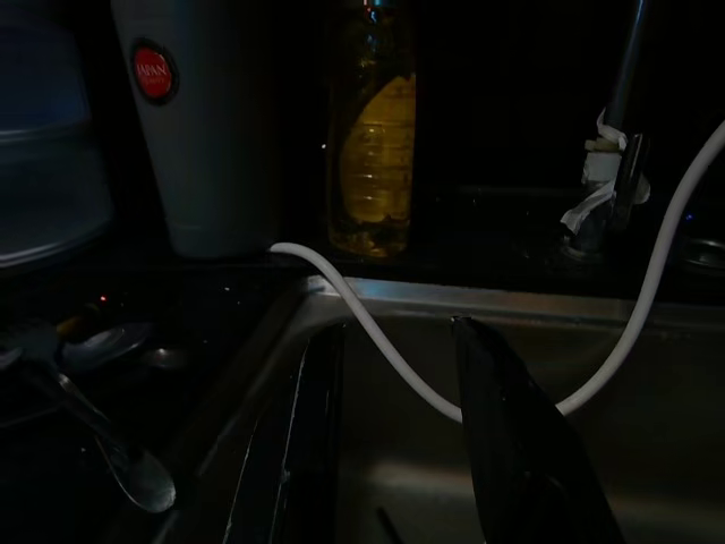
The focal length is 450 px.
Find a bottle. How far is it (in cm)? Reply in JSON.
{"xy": [370, 141], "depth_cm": 41.1}
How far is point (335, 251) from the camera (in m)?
0.447
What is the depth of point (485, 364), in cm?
8.8
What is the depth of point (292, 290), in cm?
39.6
